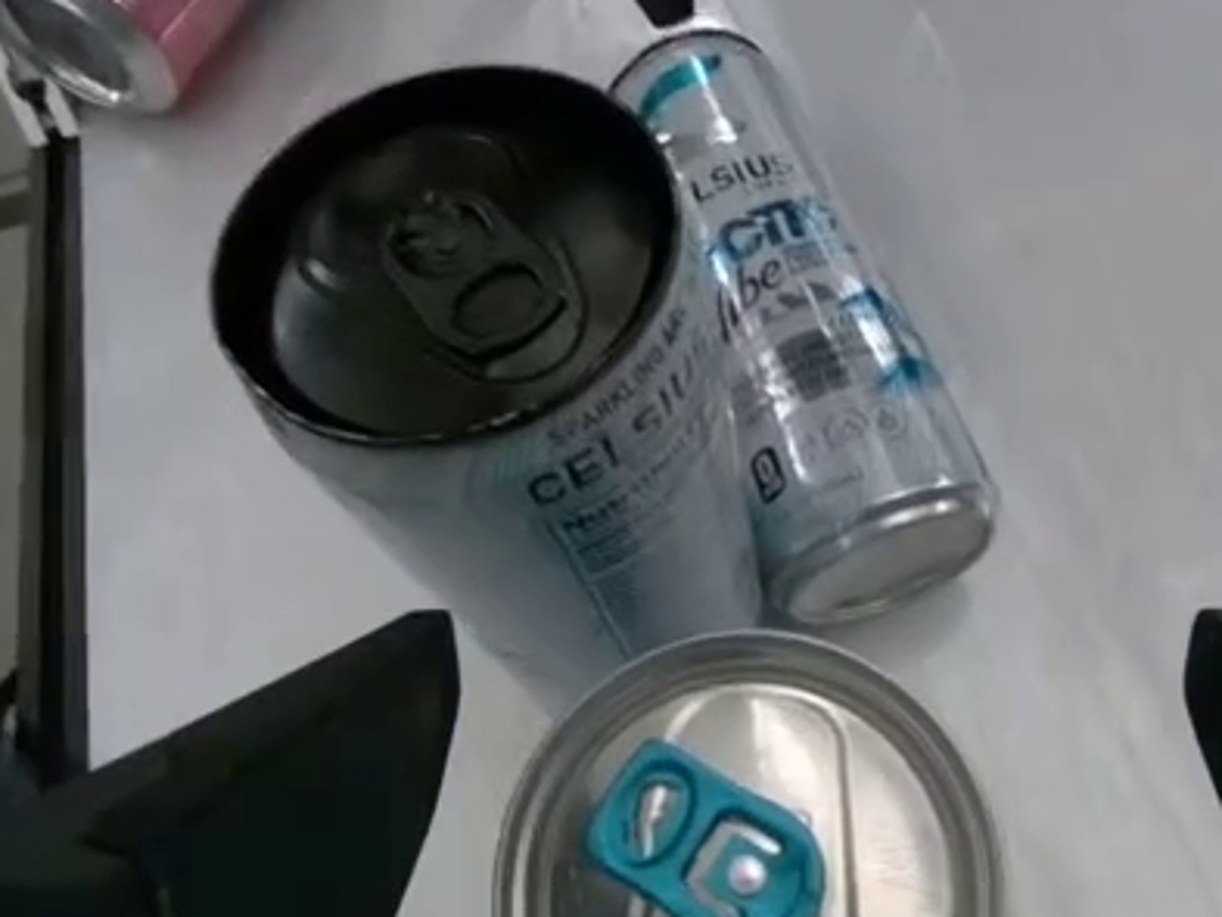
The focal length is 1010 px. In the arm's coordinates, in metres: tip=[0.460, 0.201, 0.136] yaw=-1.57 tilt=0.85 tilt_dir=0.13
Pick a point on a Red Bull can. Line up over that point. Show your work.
Red Bull can: pixel (747, 853)
Where the gripper would land: (838, 686)
Error right in the picture ~ -0.010 m
Error up in the picture ~ -0.019 m
Picture right, in the arm's axes = (cos(yaw), sin(yaw)) = (cos(-1.57), sin(-1.57)) = (0.001, -1.000)
Picture up, in the arm's axes = (-sin(yaw), cos(yaw)) = (1.000, 0.001)
Move = error right * picture right + error up * picture up = -0.010 * (0.001, -1.000) + (-0.019) * (1.000, 0.001) = (-0.019, 0.010) m
Goal = tip + move = (0.460, 0.201) + (-0.019, 0.010) = (0.441, 0.211) m
Distance to move = sqrt((-0.019)**2 + 0.010**2) = 0.021 m
Lined up to begin with (within 0.02 m)? 0.021 >= 0.02, so no
